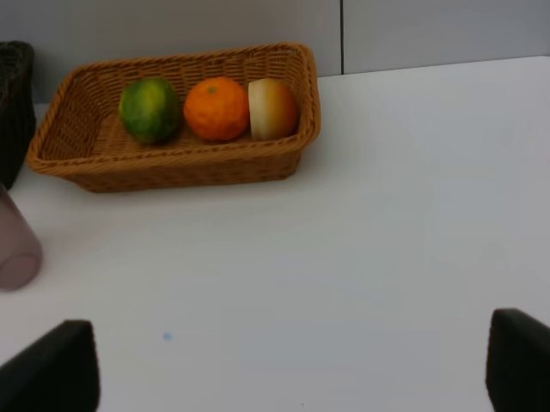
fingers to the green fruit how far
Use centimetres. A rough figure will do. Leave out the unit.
42
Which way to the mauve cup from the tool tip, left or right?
left
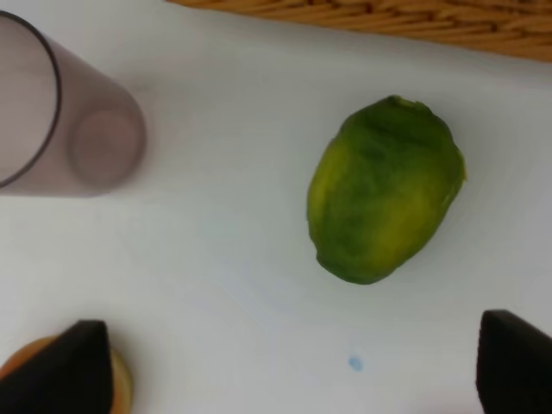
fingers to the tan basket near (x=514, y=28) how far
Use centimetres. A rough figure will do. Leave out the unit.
18
